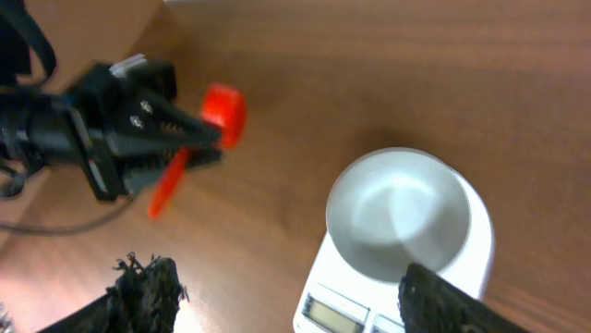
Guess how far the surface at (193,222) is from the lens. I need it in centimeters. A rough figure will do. 46 centimeters
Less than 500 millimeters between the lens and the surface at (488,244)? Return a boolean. true
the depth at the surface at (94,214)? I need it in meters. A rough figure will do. 0.58 meters
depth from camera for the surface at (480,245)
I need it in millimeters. 261 millimeters
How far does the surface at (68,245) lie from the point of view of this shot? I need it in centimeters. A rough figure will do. 58 centimeters
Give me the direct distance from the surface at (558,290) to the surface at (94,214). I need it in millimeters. 698 millimeters
